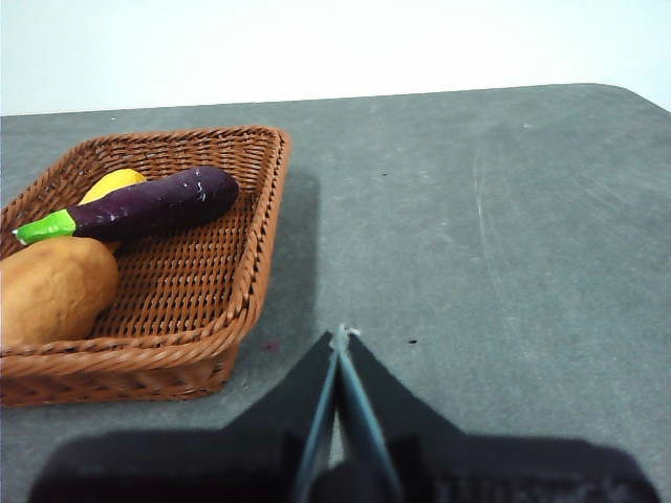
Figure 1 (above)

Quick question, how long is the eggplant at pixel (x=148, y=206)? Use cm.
16.4 centimeters
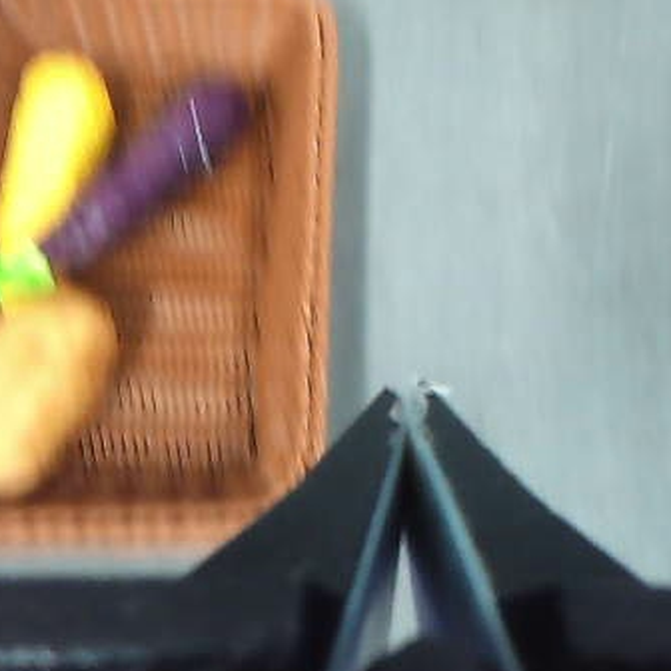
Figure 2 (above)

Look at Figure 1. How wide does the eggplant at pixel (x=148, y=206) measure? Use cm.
3.5 centimeters
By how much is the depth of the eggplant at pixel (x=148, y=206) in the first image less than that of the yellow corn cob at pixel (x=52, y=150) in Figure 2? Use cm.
11.0 centimeters
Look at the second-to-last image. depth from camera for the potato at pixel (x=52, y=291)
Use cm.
25.7 centimeters
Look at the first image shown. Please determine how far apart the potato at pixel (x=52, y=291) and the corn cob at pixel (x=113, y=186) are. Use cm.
13.4 centimeters
